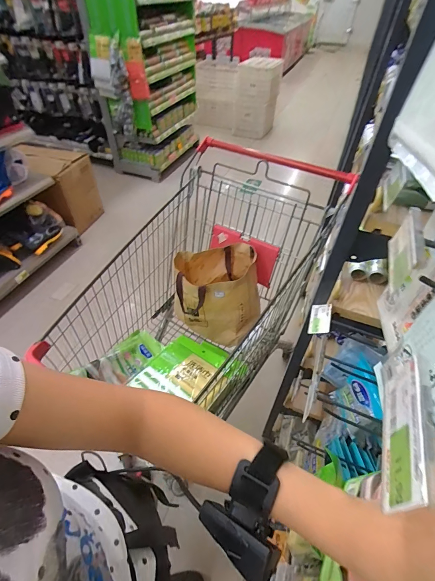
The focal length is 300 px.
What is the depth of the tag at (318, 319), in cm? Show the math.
Endpoints: (319, 305), (319, 335)
Actual size ≈ 6.4 cm
Size in pixels = 335 − 305 = 30 px
Depth = focal length × actual size ÷ size in pixels = 300 × 6.4 ÷ 30 = 64.0 cm
